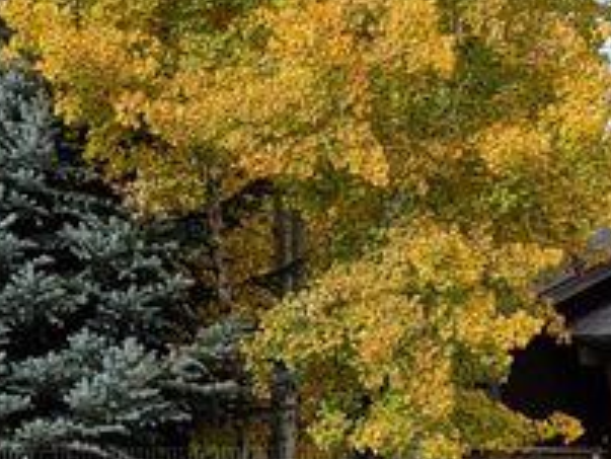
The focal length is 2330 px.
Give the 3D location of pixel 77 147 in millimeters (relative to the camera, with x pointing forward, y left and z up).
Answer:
(19044, 1864, 673)

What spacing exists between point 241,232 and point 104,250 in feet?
8.46

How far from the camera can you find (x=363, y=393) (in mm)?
18684

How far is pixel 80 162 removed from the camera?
19.0 m

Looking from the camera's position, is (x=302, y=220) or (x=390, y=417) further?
(x=302, y=220)

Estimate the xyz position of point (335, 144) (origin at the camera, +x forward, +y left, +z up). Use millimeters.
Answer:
(17089, -220, 621)

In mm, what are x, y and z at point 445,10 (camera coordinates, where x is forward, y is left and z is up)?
(17941, -1061, 1669)

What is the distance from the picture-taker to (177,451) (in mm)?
19349

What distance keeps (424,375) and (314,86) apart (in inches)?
87.7

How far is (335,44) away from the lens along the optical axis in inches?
654

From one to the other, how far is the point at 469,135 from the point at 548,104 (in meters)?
0.73

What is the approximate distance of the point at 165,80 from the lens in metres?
18.2

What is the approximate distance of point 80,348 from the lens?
18.0 meters

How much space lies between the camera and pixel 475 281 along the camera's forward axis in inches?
666

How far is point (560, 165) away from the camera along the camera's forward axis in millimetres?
17243

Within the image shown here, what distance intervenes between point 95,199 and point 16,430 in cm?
203

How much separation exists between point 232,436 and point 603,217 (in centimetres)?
388

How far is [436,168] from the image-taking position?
57.5ft

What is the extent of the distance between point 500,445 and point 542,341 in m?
14.0
